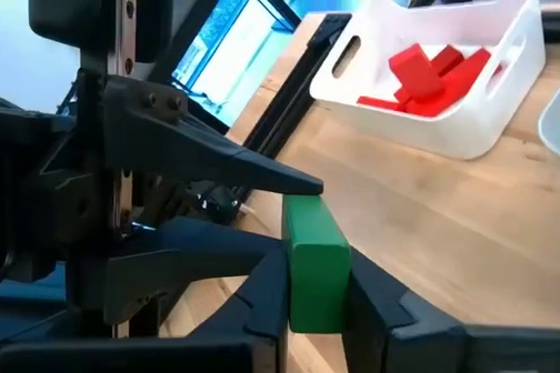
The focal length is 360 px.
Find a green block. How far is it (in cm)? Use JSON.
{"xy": [311, 234], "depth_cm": 9.2}
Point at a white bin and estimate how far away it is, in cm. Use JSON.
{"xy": [511, 44], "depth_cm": 28.0}
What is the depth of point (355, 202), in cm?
40.9
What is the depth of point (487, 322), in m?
0.27
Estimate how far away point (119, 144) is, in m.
0.13
